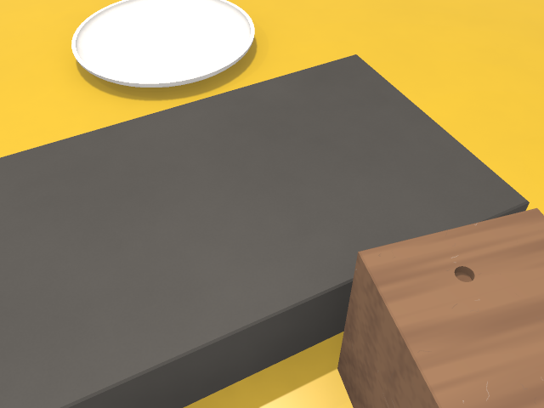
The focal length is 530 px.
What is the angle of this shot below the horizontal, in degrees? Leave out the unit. 46
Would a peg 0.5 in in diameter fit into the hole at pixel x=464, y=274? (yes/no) no
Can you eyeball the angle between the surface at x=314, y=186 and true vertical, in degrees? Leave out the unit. 90
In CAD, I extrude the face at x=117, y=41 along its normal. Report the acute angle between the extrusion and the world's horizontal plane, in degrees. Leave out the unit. 90
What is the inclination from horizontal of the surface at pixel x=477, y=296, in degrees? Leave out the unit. 0
